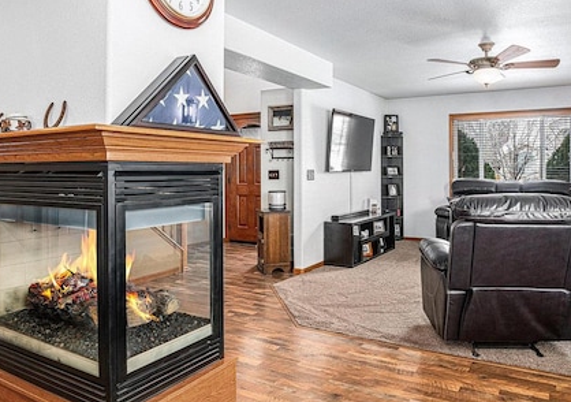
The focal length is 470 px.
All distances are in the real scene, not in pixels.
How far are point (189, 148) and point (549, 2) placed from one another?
3061mm

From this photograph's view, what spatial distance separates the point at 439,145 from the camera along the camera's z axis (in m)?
7.63

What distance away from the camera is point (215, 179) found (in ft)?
6.93

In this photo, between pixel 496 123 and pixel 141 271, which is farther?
pixel 496 123

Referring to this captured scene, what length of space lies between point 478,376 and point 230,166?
19.8 feet

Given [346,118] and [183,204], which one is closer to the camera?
[183,204]

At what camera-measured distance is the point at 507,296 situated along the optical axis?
2799 mm

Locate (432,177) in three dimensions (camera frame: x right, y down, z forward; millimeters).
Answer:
(2461, -402, 7691)

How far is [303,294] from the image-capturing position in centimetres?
454

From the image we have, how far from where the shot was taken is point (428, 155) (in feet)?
25.3

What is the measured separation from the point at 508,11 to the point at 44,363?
3828 millimetres

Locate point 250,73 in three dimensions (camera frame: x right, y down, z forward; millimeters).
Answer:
(-334, -1257, 4619)

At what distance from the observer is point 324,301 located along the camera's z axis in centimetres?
428

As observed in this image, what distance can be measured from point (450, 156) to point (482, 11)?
13.7 ft

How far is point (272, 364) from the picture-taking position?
2.92 meters

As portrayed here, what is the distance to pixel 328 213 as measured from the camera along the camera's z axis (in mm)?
6125

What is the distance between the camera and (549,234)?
2.65m

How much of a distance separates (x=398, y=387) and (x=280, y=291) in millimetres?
2229

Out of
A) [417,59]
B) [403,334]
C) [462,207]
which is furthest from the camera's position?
[417,59]

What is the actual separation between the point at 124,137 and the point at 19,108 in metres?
0.73

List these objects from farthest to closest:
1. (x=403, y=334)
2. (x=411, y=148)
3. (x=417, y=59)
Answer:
(x=411, y=148) → (x=417, y=59) → (x=403, y=334)

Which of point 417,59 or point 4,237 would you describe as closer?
point 4,237

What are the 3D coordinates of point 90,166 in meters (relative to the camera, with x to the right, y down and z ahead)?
(-0.68, -0.13, 1.72)
